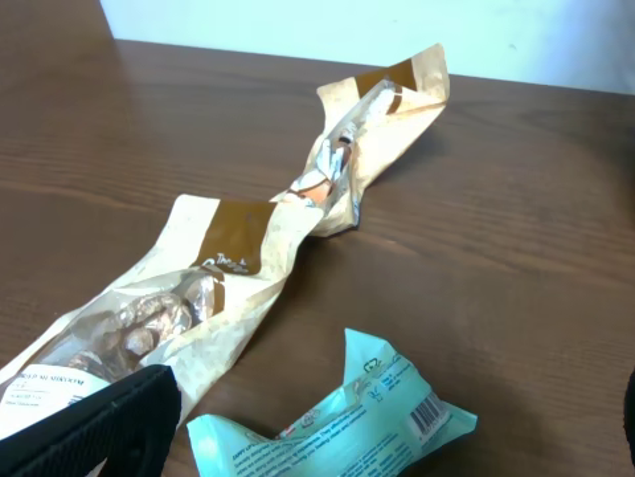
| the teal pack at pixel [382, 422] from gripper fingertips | 0.105 m. |
